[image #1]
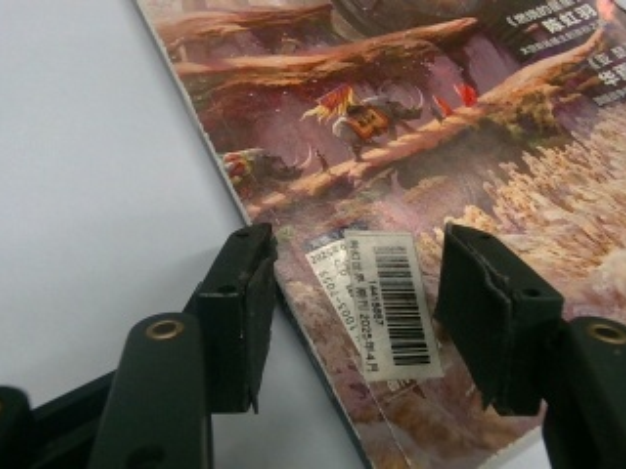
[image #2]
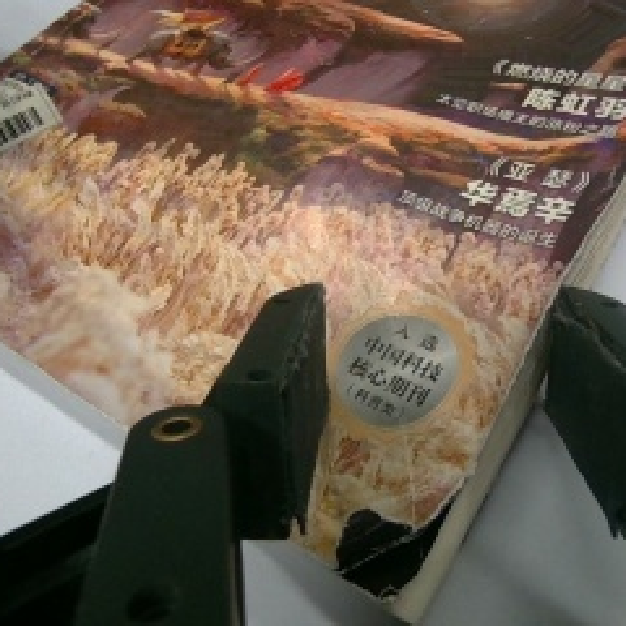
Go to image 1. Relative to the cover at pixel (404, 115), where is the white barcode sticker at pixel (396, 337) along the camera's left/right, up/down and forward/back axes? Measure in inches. 0.4 in left, 2.6 in down, 1.5 in back
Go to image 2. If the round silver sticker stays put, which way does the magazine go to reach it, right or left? Right
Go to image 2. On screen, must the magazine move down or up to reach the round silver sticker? Down
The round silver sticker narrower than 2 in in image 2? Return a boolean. True
